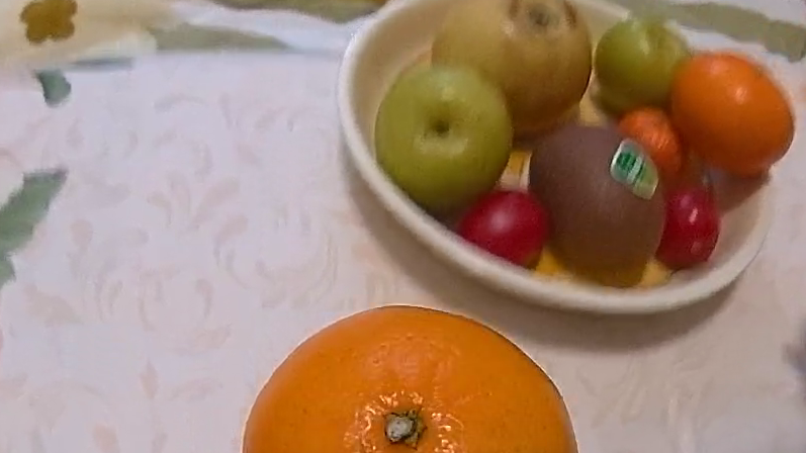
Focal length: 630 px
Prompt: How wide is the green apple seen at x=443, y=126 where the fingers would close on it?
Options: 8.7 cm | 5.3 cm
Response: 5.3 cm

Prompt: Please determine how far apart the bowl seen at x=397, y=35 and the green apple seen at x=443, y=126 are.
Options: 41.0 cm | 9.4 cm | 85.7 cm | 19.6 cm
Response: 9.4 cm

Prompt: Please compute the straight-line distance between the kiwi seen at x=600, y=190 and the small orange seen at x=729, y=108.
Options: 7.3 cm | 2.8 cm | 1.8 cm | 4.6 cm
Response: 7.3 cm

Prompt: please estimate depth for the bowl
Options: 51.8 cm | 27.8 cm
Response: 27.8 cm

